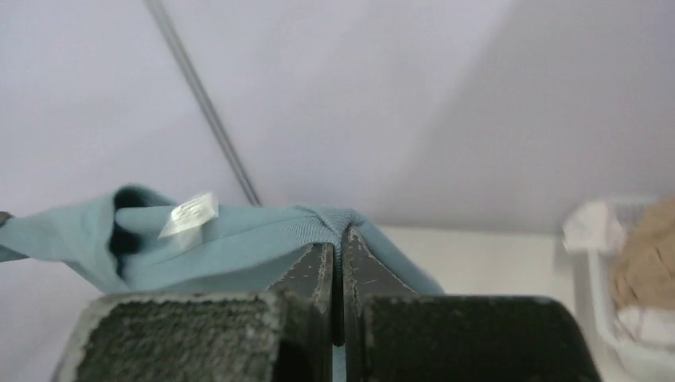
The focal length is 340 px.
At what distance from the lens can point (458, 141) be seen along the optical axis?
759 mm

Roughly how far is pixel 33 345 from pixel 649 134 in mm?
1263

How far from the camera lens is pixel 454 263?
2.528 ft

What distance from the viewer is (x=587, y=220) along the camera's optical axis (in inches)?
24.54

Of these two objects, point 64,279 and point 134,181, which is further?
point 134,181

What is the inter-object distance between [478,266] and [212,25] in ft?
2.853

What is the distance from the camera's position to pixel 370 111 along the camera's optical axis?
2.666ft

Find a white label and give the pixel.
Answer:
[189,213]

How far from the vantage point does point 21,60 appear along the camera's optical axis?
2.272 ft

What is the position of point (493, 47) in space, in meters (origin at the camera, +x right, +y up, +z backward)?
(0.282, 0.267, -0.625)

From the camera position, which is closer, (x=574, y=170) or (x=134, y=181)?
(x=574, y=170)

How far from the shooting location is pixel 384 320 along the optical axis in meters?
0.034

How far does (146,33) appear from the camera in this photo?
90.6cm

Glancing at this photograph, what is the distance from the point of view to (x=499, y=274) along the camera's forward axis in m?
0.704

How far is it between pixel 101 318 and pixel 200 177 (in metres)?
1.092

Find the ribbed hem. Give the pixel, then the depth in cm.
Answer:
[317, 228], 13.3 cm

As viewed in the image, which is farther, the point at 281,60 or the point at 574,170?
the point at 281,60

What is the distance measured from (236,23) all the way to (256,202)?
59.0 cm

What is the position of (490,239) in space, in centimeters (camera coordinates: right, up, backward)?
(35.1, -11.1, -79.6)
